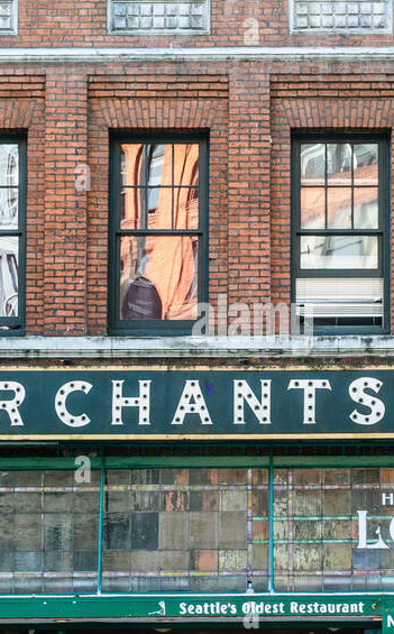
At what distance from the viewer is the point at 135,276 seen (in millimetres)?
20656

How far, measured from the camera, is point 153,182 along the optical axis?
2077 centimetres

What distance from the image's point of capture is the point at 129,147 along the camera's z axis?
20805 millimetres

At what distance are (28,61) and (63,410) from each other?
416 cm

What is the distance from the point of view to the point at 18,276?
20.7 m

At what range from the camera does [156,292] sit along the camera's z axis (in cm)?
2061

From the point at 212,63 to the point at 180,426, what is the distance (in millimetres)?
4320

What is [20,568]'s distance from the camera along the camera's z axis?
65.5 feet

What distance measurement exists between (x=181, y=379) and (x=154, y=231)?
202cm

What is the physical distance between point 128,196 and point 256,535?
4.28 meters

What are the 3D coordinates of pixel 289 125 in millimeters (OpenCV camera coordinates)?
(1081, -2250, 20550)

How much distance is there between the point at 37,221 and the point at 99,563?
13.3 ft

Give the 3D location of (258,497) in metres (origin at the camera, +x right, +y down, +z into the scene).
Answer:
(0.71, 2.07, 19.94)

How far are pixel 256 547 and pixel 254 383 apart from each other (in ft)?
6.23

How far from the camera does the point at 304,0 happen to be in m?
20.6

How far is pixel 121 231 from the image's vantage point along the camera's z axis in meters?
20.6

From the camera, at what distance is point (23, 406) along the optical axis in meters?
19.7

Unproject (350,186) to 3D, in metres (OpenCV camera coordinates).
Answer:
(1.82, -1.54, 20.67)
